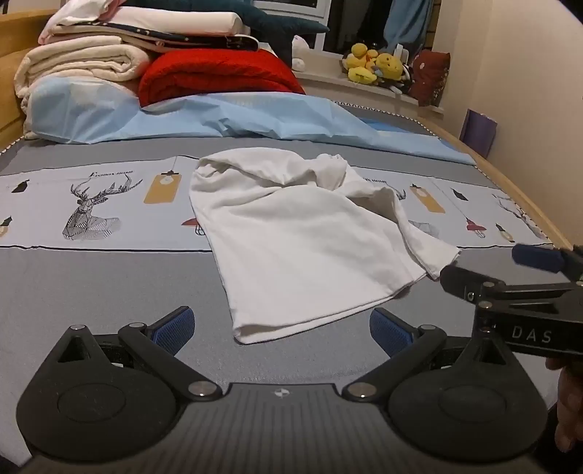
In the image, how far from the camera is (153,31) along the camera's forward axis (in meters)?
0.644

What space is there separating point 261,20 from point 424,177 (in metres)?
0.830

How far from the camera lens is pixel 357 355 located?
0.290 meters

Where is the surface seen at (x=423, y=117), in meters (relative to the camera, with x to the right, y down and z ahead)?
(0.863, -0.785, 1.387)

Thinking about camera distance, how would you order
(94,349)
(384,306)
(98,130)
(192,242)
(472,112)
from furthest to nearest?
(472,112), (98,130), (192,242), (384,306), (94,349)

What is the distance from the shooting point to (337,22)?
1644 mm

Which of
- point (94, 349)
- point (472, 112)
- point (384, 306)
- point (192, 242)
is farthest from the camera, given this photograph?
point (472, 112)

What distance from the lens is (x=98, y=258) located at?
34.4 cm

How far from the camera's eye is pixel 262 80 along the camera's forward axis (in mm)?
746

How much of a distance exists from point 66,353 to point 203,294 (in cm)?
27.1

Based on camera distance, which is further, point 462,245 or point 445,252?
point 462,245

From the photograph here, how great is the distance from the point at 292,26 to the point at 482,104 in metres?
1.269

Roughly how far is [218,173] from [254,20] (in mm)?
764

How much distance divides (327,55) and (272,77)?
1.495 meters

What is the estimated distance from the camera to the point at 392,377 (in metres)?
0.064

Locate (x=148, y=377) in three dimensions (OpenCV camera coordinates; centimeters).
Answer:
(-3.6, 3.5, 5.9)

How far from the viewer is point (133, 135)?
69.2 cm

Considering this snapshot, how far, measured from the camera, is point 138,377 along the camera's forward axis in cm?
5.9

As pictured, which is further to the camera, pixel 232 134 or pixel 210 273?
pixel 232 134

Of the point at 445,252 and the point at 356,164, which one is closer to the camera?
the point at 445,252

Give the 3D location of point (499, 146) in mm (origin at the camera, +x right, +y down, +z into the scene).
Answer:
(1251, -568, 1130)

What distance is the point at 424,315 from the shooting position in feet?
1.131

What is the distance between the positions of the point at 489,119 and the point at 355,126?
39.81 inches
